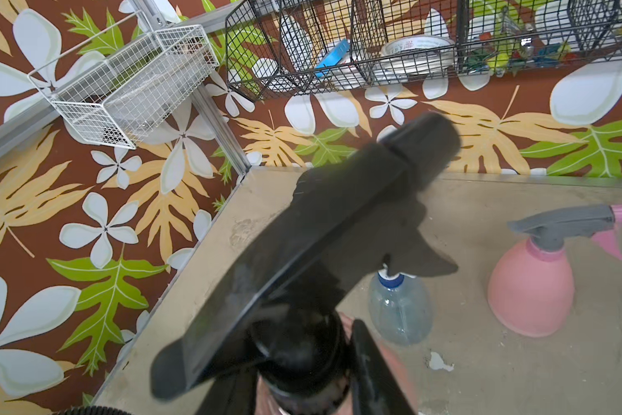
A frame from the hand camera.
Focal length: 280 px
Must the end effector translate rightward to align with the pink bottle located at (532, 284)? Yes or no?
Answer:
yes
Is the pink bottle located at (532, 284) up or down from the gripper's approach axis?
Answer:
down
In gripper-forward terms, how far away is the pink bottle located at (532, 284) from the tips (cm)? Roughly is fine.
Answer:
17 centimeters
